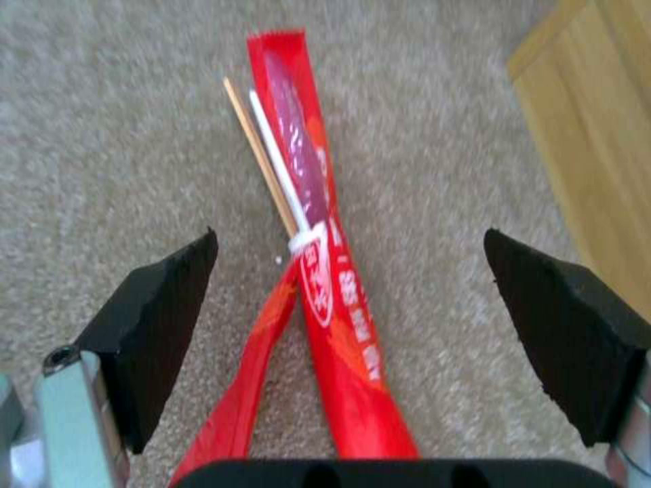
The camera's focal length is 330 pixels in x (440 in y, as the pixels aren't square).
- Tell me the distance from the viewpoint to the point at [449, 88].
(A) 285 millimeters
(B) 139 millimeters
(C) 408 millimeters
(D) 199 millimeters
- (A) 285 millimeters
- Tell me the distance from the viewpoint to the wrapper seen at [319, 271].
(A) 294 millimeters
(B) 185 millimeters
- (B) 185 millimeters
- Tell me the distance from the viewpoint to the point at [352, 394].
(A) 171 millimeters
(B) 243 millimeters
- (A) 171 millimeters
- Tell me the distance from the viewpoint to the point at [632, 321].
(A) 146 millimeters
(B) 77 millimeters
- (B) 77 millimeters
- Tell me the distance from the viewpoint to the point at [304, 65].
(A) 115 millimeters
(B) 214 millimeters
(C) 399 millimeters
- (B) 214 millimeters
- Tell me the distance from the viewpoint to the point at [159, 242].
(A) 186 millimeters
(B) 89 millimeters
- (A) 186 millimeters
